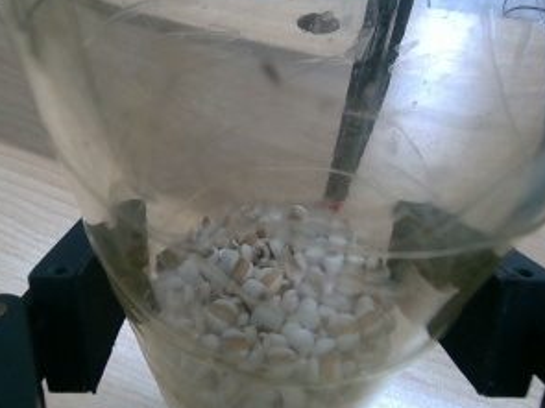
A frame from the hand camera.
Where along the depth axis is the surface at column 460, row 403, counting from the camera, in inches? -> approx. 7.5 inches
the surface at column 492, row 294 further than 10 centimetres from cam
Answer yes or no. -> no
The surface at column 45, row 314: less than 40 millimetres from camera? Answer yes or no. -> no
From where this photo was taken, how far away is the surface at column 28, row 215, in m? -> approx. 0.244 metres
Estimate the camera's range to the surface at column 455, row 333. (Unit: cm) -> approx. 8.9 centimetres
